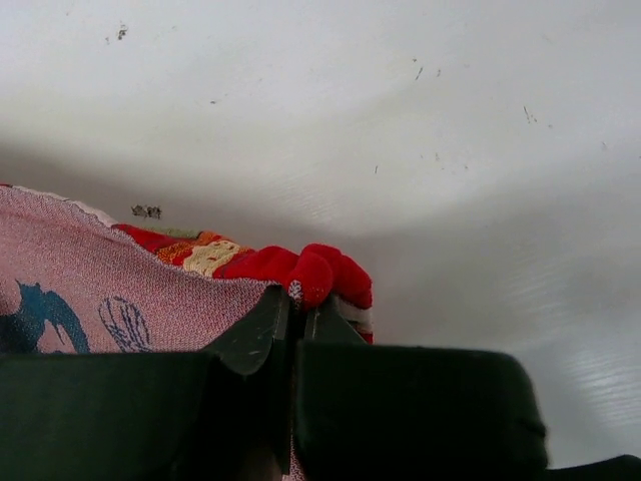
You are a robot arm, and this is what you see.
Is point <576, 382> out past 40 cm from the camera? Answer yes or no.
no

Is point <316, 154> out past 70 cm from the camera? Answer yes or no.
no

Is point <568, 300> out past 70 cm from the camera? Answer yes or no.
no

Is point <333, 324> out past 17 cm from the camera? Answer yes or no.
no

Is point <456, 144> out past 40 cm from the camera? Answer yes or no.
no

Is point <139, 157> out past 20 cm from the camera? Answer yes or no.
yes

